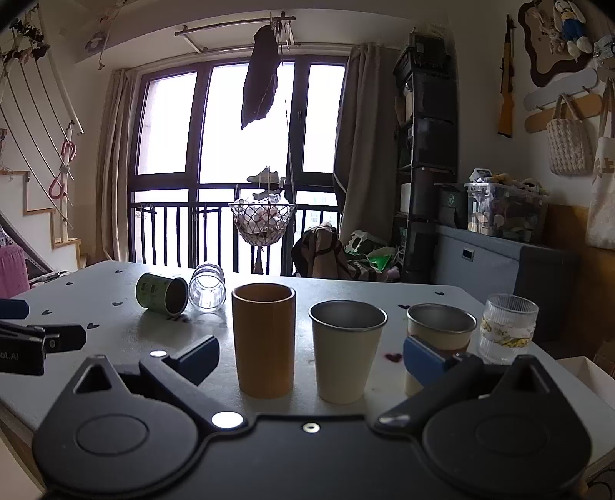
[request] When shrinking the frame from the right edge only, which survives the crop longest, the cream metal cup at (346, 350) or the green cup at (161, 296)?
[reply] the green cup
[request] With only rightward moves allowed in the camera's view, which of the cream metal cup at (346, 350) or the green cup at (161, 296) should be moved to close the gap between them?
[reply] the green cup
